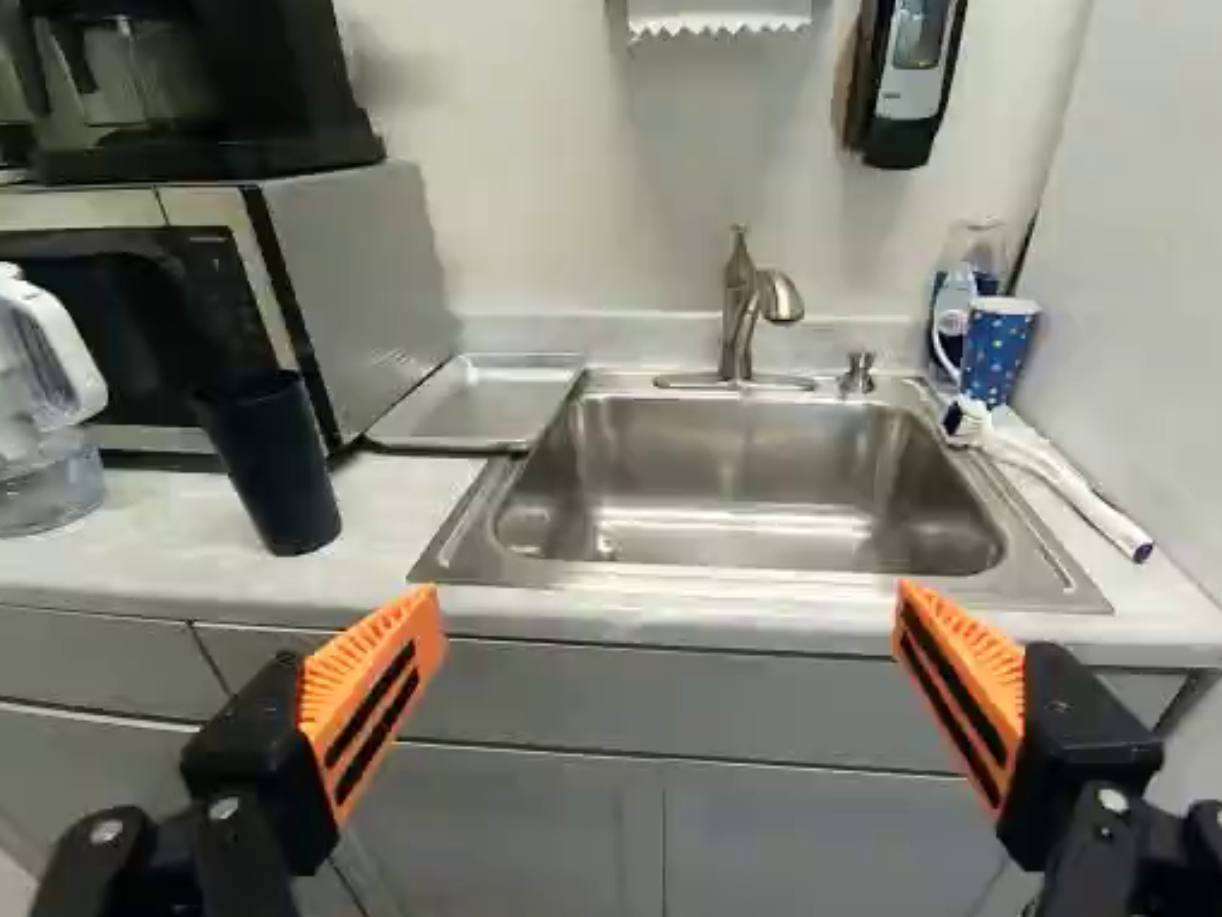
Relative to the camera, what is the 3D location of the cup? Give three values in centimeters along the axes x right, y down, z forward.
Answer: (-32.8, -0.4, 47.9)
